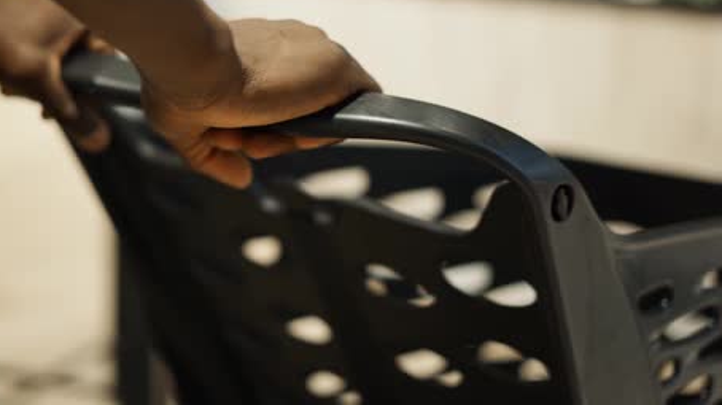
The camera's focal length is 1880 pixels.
Going straight from the cart handle grip near column 355, row 123 to pixel column 205, row 111 covers 0.1 m.
Pixel column 272, row 272 appears at a camera distance of 1.4 m.
Of pixel column 205, row 111 and pixel column 188, row 286, the more distant from the viewpoint is pixel column 188, row 286.
The cart handle grip is at a depth of 1.2 m.
In this image, the depth of pixel column 302, row 77 is roughly 1.2 m.
